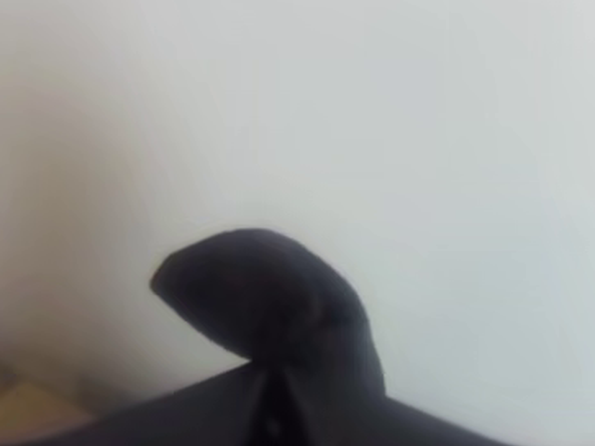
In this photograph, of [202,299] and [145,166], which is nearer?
[202,299]

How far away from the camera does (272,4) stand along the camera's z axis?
0.468 m

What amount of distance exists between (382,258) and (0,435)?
522 millimetres

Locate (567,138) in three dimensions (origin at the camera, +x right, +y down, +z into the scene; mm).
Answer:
(206, -64, 392)

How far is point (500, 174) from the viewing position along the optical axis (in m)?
0.429

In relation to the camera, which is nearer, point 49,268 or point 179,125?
point 179,125

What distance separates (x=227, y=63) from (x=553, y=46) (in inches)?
11.51

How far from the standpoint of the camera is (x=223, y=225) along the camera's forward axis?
1.932 ft

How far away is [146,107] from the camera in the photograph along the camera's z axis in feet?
1.909

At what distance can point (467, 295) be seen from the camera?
0.483 meters

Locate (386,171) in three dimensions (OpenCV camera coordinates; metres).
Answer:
(0.076, -0.044, 0.478)

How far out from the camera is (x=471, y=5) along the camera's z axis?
391 mm

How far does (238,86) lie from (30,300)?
0.594m

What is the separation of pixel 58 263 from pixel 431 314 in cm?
54.9

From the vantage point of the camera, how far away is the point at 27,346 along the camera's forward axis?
95.0 cm

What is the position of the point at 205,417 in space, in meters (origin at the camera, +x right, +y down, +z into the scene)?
(-0.011, 0.024, 0.067)

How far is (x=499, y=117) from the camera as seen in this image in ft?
1.355

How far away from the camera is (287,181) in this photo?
1.736 feet

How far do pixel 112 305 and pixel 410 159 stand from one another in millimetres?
479

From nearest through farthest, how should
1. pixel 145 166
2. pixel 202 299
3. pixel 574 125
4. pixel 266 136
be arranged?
pixel 202 299 < pixel 574 125 < pixel 266 136 < pixel 145 166

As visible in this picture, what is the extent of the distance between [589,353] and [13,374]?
3.481 ft

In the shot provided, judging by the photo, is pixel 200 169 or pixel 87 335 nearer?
pixel 200 169

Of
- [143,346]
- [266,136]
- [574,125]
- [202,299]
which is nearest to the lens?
[202,299]
